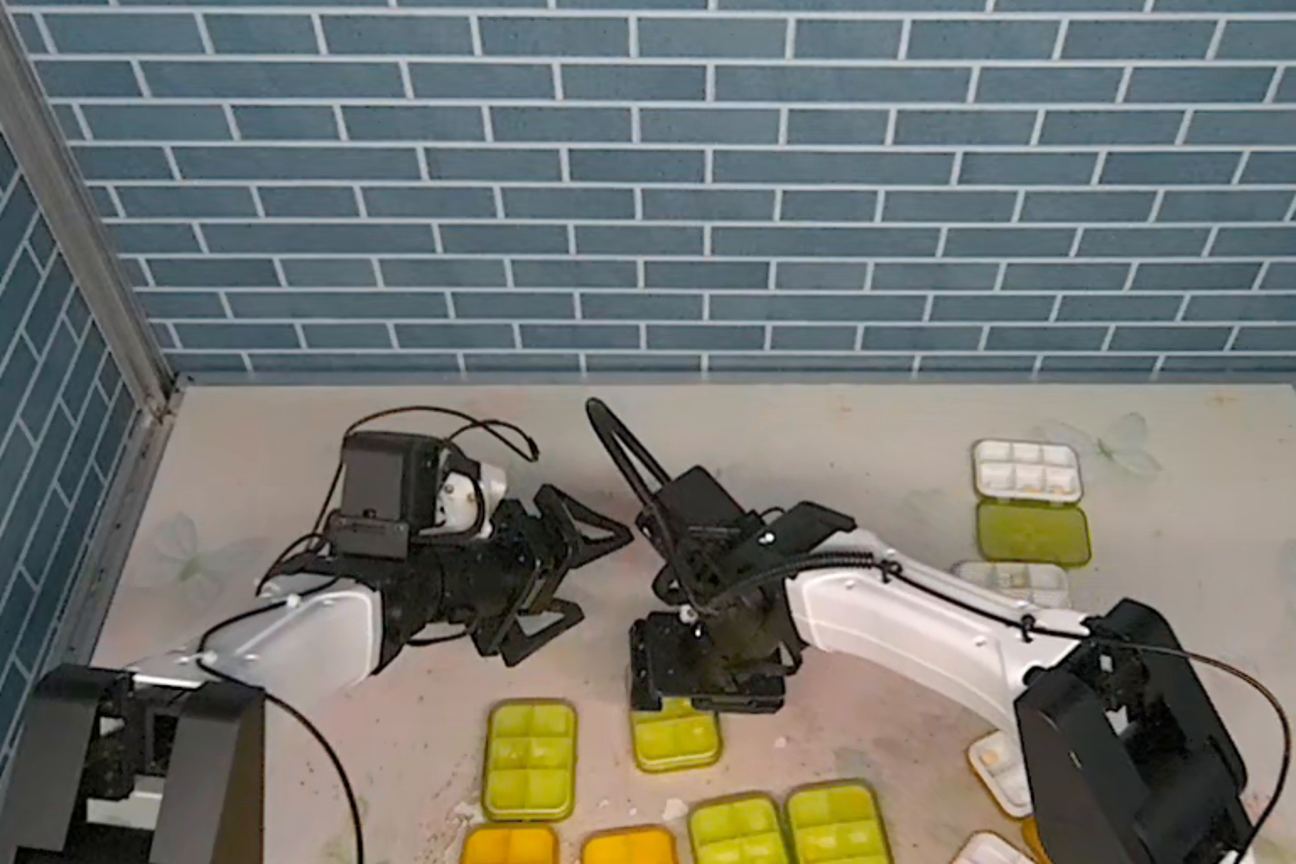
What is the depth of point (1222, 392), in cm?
124.2
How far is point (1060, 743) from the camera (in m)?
0.574
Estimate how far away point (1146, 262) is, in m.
1.163
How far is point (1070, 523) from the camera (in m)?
1.123
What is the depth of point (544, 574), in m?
0.841
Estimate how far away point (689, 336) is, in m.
1.238
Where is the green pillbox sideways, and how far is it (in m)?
(529, 746), 0.968 m
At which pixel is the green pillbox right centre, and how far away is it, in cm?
(844, 851), 91.3 cm
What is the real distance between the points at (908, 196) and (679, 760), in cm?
53.1
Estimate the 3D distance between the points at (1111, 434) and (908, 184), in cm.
32.4
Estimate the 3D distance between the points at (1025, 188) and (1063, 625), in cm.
59.4
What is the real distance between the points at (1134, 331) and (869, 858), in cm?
61.8
